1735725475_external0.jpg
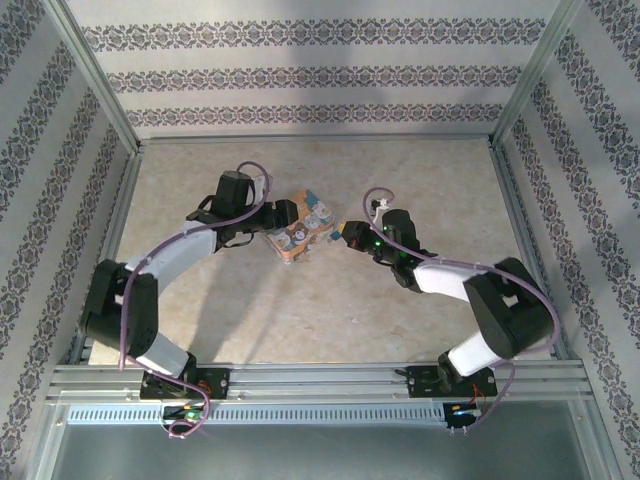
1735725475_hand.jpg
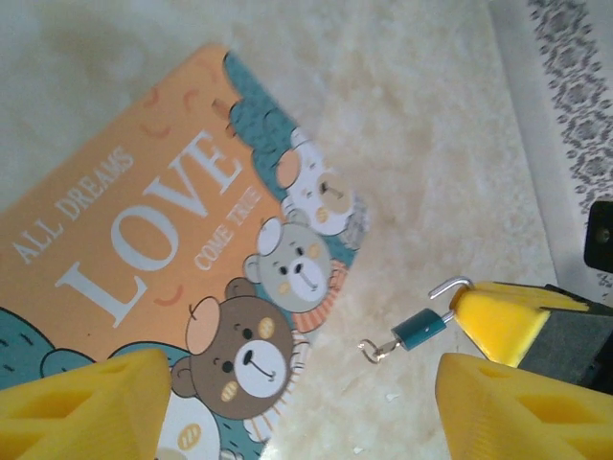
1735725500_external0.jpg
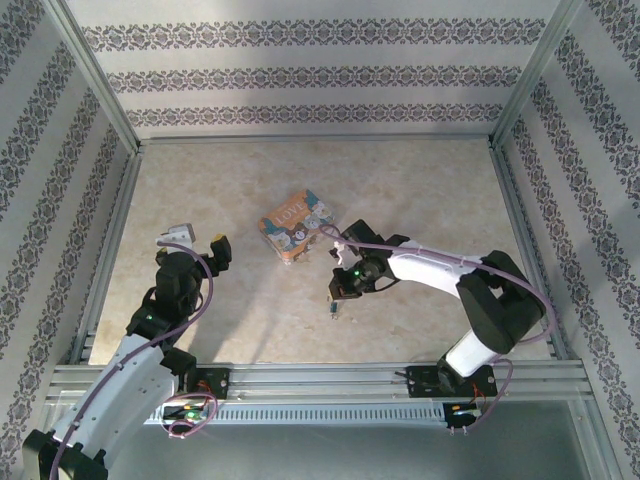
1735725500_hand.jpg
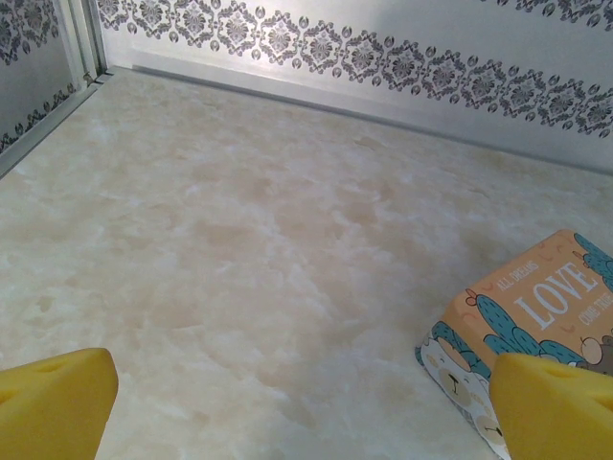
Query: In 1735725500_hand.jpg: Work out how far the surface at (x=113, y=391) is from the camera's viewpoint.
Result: Somewhere near 3.7 inches.
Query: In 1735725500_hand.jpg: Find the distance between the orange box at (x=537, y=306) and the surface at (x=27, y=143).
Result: Looks like 21.4 inches.
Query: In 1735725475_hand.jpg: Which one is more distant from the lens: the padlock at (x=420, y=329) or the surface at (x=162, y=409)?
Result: Probably the padlock at (x=420, y=329).
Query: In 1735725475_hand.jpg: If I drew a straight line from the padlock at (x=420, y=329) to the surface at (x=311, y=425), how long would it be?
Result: It's about 4.6 inches.
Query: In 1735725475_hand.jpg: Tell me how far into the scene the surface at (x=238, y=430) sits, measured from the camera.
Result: Around 5.9 inches.
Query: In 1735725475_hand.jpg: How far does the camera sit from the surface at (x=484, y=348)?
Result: The depth is 7.4 inches.
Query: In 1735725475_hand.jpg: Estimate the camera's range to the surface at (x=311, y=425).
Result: About 10.2 inches from the camera.
